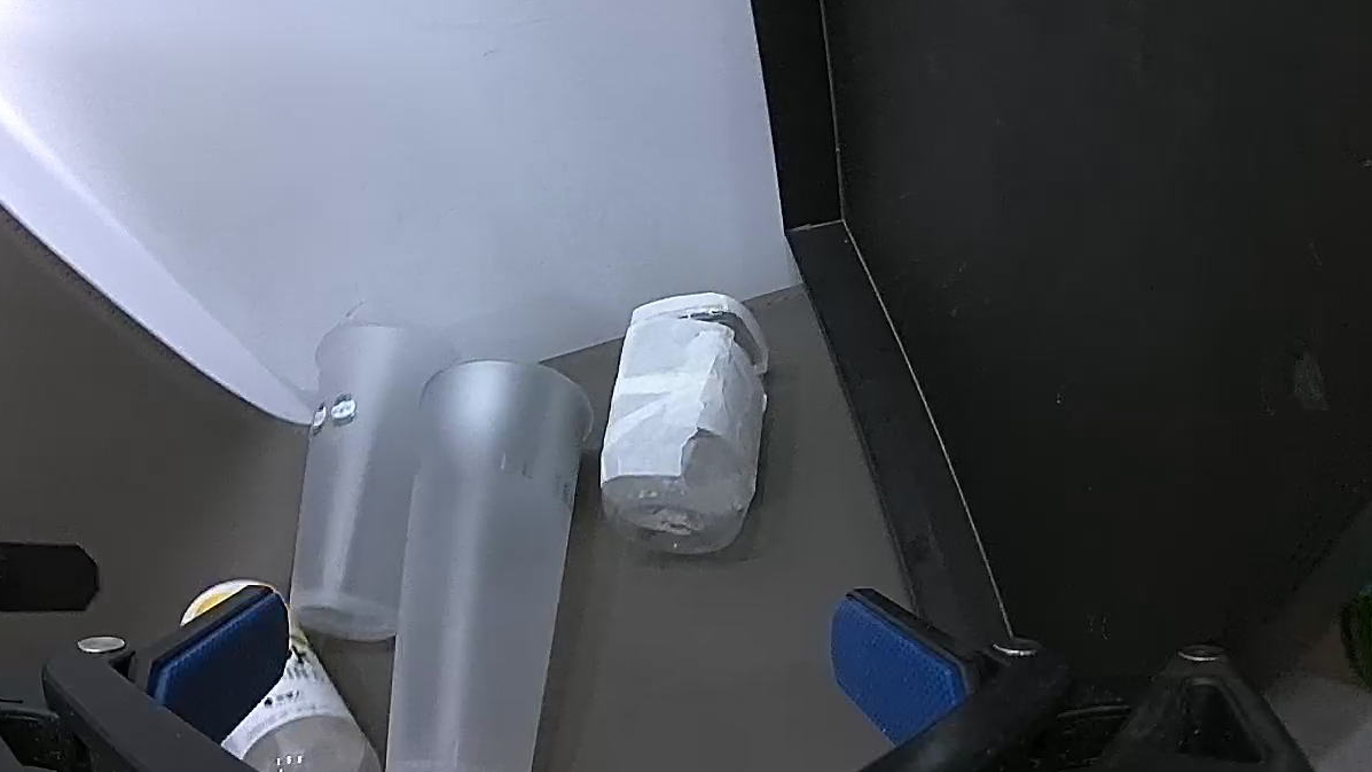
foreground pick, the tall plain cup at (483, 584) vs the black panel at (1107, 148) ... black panel
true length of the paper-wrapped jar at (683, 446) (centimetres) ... 11
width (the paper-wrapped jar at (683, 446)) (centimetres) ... 7
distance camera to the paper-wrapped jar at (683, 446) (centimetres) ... 33
